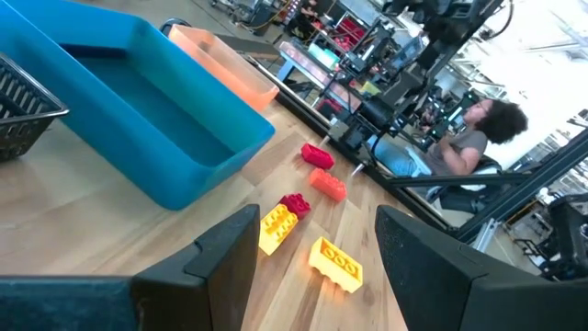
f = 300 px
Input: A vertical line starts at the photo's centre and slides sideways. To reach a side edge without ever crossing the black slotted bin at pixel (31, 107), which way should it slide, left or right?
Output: Right.
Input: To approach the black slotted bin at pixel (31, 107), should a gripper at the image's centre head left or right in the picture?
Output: Left.
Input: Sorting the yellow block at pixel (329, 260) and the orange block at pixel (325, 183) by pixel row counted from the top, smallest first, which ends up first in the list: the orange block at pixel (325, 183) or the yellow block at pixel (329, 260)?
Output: The orange block.
